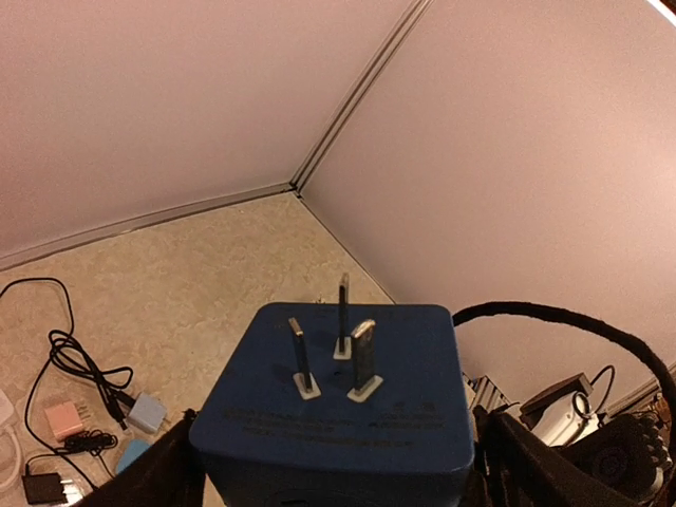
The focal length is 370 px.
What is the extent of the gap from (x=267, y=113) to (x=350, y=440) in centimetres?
73.1

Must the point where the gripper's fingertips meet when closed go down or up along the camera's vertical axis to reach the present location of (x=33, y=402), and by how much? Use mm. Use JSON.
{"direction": "down", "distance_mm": 140}

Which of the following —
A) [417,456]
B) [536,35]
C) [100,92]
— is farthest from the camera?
[536,35]

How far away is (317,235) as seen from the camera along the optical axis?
2.985 ft

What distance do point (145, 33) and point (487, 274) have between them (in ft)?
2.682

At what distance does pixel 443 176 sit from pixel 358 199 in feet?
0.785

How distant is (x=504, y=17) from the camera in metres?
0.636

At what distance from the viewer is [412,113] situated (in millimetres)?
824

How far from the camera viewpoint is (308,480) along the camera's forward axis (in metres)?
0.068

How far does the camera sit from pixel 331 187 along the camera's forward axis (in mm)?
1009

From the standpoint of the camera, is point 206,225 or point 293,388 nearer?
point 293,388

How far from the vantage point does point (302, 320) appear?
0.347 feet

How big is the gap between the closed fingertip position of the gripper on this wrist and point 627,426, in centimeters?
10.5

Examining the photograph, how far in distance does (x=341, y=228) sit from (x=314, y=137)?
25.9 centimetres

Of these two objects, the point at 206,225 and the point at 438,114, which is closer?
the point at 206,225

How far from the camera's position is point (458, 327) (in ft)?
2.980

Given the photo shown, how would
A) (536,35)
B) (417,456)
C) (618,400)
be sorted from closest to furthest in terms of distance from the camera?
1. (417,456)
2. (536,35)
3. (618,400)

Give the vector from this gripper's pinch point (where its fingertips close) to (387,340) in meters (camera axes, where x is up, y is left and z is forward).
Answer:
(0.028, -0.011, 0.003)

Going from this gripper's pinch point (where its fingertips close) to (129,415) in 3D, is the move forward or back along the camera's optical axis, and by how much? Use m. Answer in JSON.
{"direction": "forward", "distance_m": 0.293}

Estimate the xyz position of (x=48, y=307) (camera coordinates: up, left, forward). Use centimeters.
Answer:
(-7.9, 42.7, 42.8)

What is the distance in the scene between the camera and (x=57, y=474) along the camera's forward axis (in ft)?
0.974

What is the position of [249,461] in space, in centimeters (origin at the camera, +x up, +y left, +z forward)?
(-4.3, 1.9, 6.8)

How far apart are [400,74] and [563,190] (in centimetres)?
45.6

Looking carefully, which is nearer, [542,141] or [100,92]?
[100,92]

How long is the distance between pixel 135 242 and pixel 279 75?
402 millimetres

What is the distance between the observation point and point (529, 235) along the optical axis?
74.8 cm

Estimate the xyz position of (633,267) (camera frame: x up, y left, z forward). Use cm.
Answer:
(-2.9, -62.8, 62.5)
